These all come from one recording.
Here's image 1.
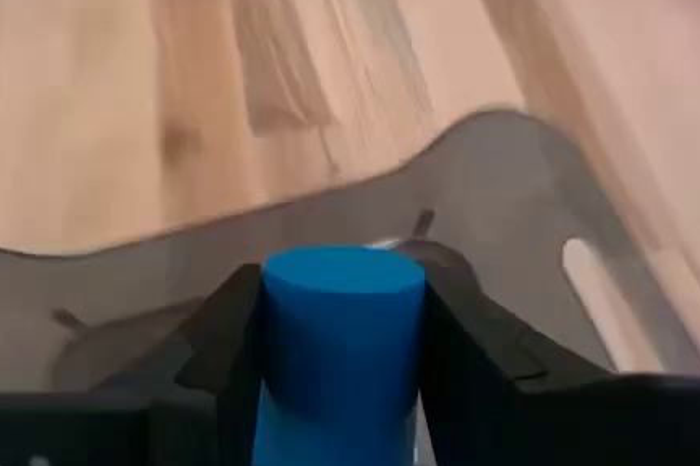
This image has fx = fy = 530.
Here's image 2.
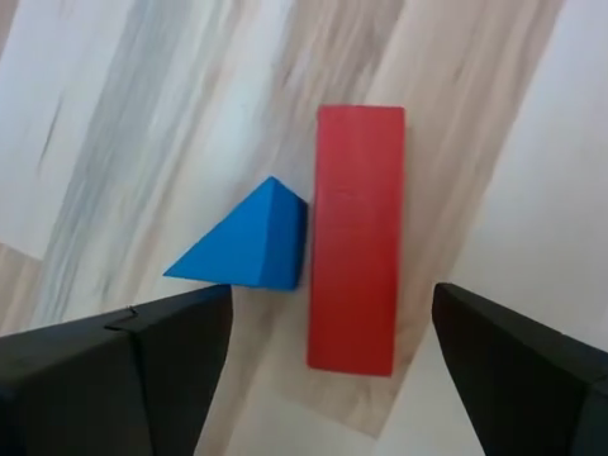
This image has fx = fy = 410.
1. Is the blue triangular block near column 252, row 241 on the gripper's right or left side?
Left!
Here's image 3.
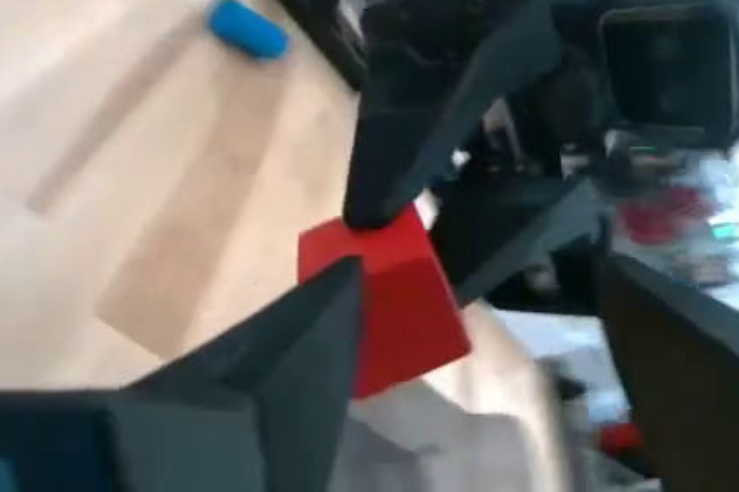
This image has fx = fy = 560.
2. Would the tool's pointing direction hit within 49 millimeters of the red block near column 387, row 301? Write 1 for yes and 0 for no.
1
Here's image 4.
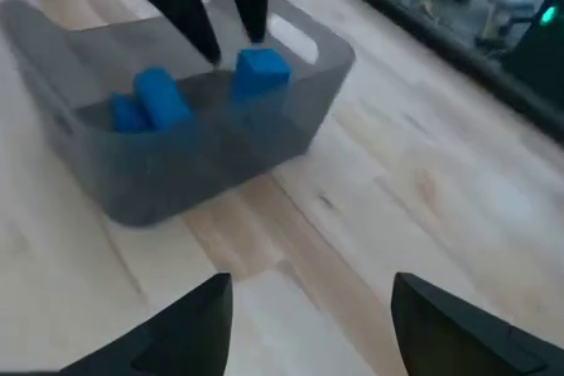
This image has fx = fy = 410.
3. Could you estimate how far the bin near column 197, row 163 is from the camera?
Maybe 251 millimeters.
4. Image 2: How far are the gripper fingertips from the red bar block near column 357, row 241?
19 millimeters, roughly.
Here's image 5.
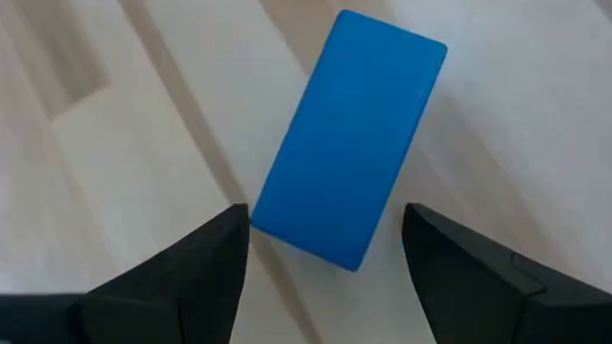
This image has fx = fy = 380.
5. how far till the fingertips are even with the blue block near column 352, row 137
Close to 7 millimeters.
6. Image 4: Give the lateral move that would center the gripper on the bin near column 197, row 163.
60 millimeters left, more or less.
